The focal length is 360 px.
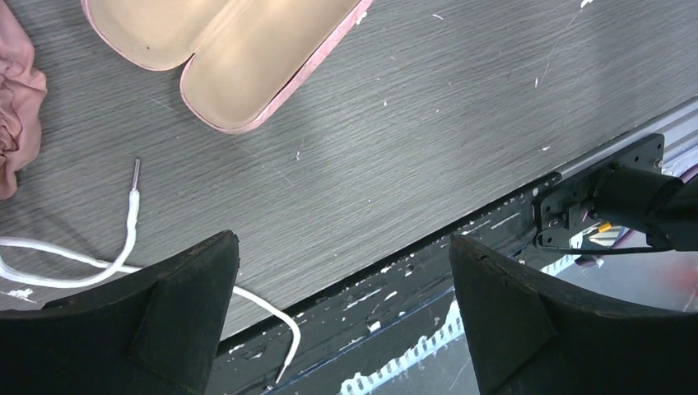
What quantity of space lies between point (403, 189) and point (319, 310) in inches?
4.97

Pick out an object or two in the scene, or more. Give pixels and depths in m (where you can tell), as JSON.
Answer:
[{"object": "white cord", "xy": [86, 281]}, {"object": "pink case", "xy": [239, 58], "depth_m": 0.208}]

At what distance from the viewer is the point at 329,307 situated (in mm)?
309

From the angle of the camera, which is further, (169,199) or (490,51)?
(490,51)

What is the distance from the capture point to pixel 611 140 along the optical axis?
1.319 ft

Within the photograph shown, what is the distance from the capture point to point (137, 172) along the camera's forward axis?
218mm

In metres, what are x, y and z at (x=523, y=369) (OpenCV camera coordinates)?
(0.043, 0.042, 0.087)

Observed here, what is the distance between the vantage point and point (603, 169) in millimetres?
386

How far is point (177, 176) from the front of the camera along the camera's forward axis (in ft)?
0.755

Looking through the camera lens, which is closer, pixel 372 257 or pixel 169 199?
pixel 169 199

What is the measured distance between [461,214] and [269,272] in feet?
0.606

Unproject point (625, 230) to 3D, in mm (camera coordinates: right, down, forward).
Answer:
(352, 39, 448)

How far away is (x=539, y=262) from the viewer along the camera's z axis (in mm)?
405

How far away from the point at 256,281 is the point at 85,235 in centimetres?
11.6

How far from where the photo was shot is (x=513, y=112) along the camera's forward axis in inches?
12.87

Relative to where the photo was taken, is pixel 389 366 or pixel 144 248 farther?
pixel 389 366

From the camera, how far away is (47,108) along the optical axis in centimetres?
19.3
